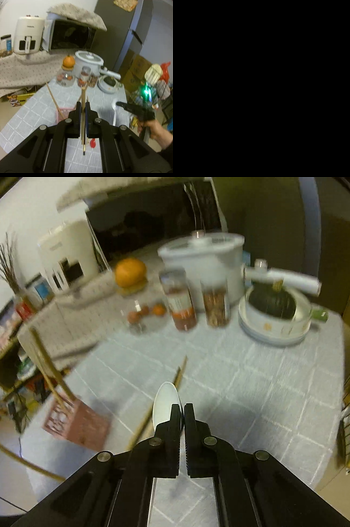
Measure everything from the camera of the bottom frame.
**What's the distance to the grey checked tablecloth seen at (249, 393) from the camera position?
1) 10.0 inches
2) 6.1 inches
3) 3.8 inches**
1

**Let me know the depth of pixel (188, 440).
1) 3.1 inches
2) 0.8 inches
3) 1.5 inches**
1

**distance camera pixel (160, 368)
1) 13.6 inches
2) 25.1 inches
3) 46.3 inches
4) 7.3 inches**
1

